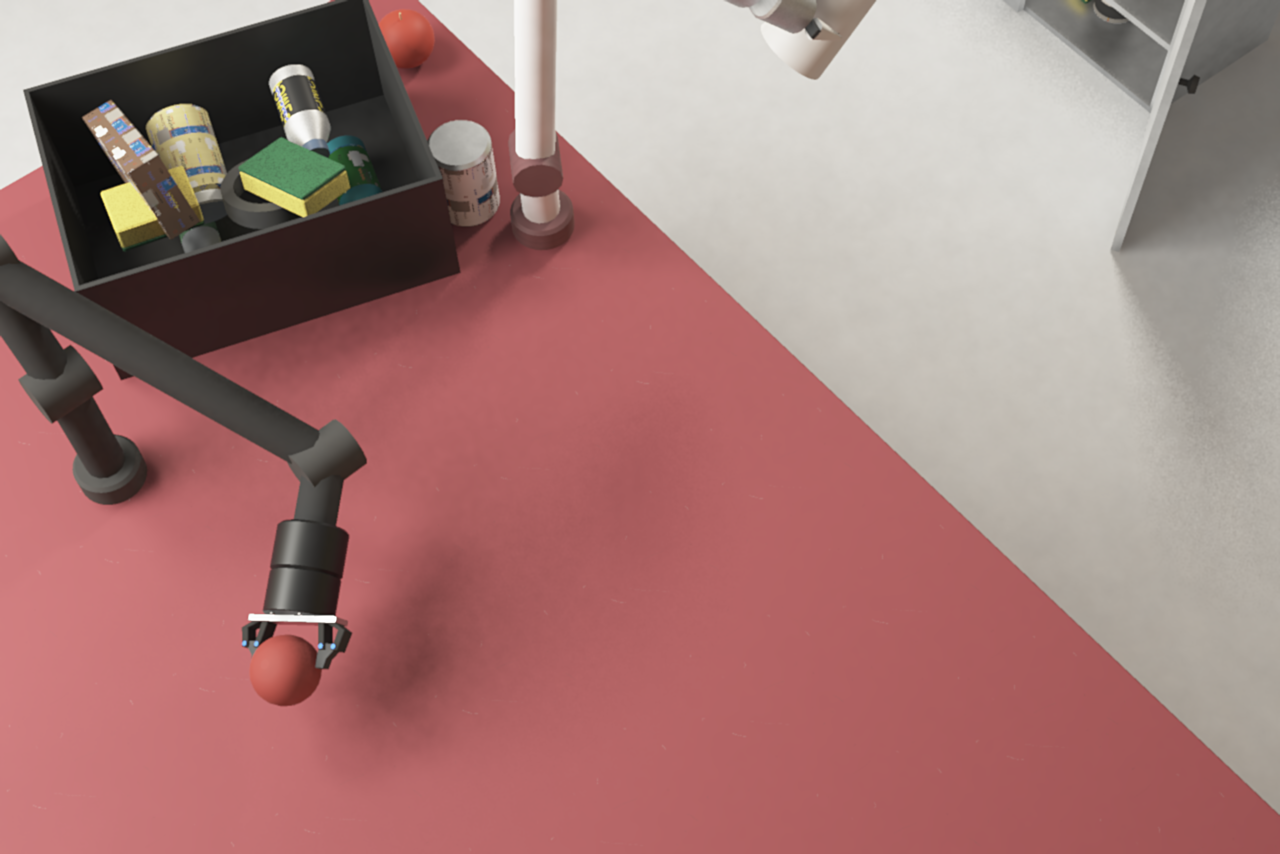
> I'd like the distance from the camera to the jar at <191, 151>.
6.4 ft
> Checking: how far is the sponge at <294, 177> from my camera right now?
6.2 ft
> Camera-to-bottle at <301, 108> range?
6.4 ft
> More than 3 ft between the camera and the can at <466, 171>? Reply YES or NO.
YES
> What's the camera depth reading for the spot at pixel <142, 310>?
6.1 ft
